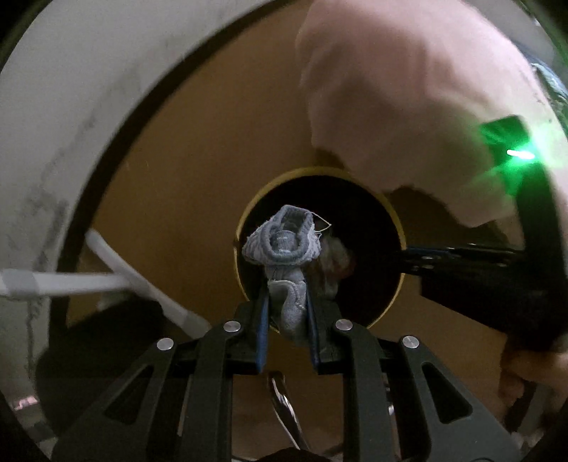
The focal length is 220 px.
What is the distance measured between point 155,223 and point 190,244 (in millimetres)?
137

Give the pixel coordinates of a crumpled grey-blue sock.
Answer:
(284, 249)

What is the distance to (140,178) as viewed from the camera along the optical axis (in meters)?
0.583

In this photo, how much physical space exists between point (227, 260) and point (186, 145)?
1.246 feet

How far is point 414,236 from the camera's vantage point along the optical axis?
54.4 cm

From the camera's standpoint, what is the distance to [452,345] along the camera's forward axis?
53.2 cm

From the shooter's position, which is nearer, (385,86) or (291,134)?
(385,86)

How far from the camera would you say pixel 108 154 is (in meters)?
0.541

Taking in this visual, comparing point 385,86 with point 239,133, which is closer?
point 385,86

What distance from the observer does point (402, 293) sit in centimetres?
55.4

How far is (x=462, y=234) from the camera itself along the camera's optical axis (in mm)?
539

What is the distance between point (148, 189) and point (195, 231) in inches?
8.54

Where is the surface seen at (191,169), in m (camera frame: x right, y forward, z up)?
(-0.273, 0.591, 0.189)

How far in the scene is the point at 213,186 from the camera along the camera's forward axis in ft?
1.921

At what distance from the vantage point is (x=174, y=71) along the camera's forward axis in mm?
590

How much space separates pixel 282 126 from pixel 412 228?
1.591 feet

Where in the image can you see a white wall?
(64, 107)

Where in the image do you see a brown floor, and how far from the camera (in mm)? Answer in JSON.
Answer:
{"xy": [199, 171], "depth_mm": 590}

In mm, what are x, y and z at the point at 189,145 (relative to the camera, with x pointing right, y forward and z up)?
(-292, 600, 273)
